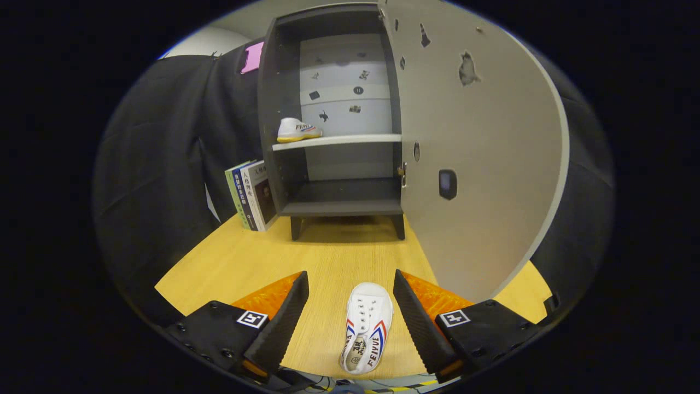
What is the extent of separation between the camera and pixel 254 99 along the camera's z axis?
1.992 feet
